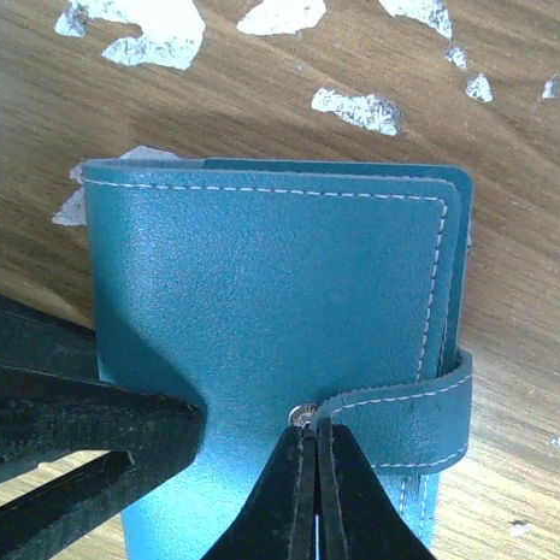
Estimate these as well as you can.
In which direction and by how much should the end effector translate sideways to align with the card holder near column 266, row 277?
left 0.4 inches
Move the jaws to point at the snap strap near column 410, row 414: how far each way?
right 0.8 inches; up 0.2 inches
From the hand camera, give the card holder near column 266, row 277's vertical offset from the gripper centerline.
up 1.3 inches
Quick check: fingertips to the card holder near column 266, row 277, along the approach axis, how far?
roughly 0.4 inches
